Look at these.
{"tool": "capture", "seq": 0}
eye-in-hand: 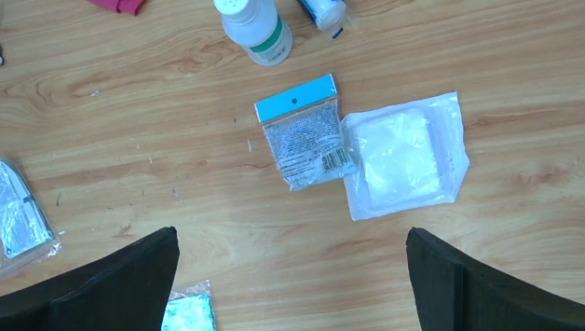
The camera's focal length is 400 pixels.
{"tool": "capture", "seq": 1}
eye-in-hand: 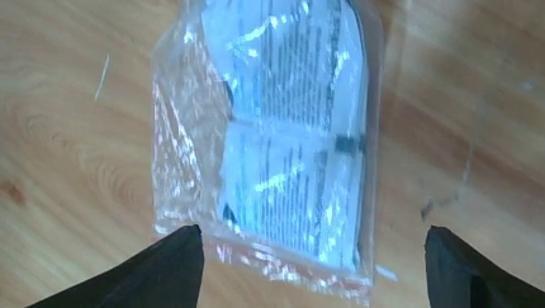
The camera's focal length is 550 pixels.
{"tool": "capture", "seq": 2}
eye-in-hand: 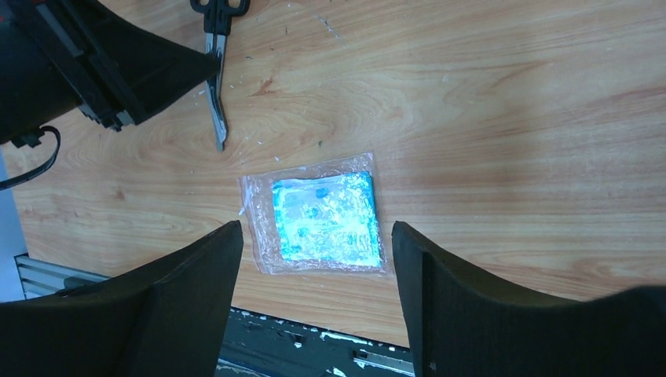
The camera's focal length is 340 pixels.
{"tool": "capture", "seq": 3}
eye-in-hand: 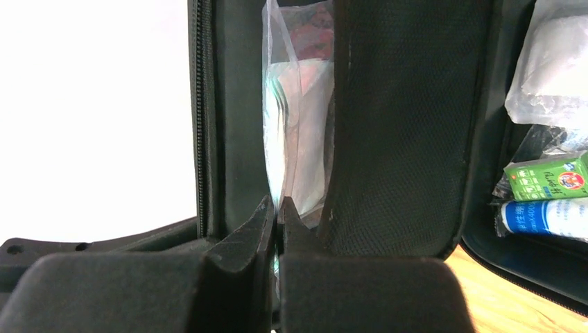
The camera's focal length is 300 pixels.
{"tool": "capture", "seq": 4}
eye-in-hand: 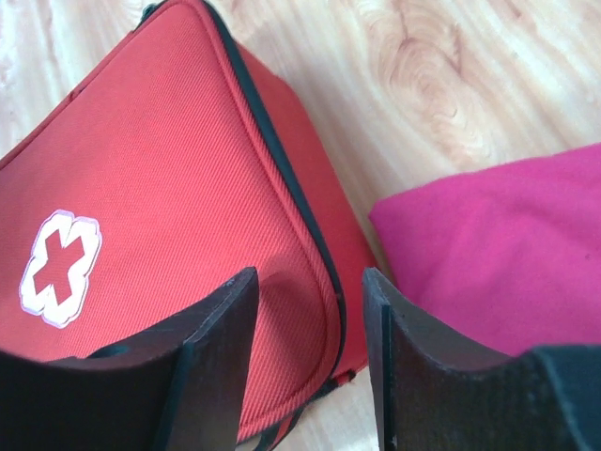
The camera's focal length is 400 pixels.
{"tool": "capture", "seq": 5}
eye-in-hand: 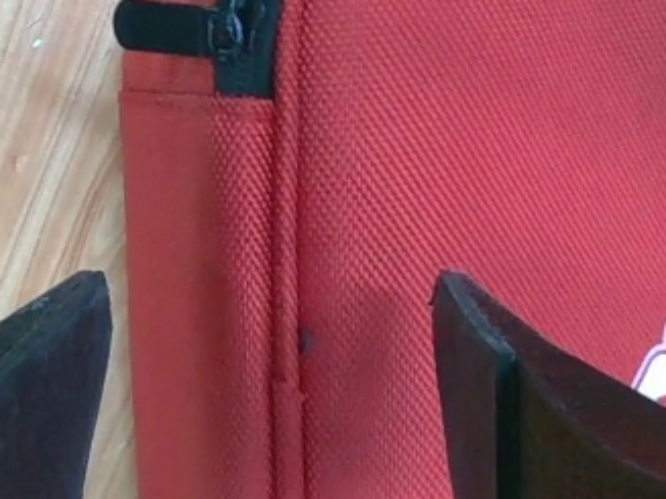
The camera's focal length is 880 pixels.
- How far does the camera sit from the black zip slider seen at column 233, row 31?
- Around 0.159 meters
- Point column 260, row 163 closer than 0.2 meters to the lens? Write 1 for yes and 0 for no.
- 1
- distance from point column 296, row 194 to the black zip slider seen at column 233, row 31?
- Around 0.032 meters
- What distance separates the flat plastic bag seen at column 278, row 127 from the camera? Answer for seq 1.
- Around 0.175 meters
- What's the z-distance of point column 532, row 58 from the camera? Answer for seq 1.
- Around 0.136 meters
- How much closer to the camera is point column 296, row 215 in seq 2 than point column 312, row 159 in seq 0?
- 0.084 meters
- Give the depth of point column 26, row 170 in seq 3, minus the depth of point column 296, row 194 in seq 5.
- 0.308 meters
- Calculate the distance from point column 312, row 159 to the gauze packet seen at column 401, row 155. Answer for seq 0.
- Around 0.077 meters
